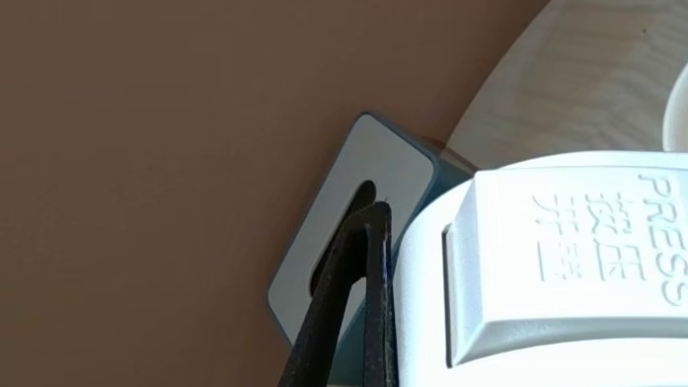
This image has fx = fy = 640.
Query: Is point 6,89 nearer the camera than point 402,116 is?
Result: yes
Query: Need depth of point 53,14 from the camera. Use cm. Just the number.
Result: 38.8
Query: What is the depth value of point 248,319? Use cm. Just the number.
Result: 51.9
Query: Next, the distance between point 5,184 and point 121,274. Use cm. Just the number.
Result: 9.7
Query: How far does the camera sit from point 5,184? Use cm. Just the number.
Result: 40.8
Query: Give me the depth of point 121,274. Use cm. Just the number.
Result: 46.1
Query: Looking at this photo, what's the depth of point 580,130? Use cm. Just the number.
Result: 42.8
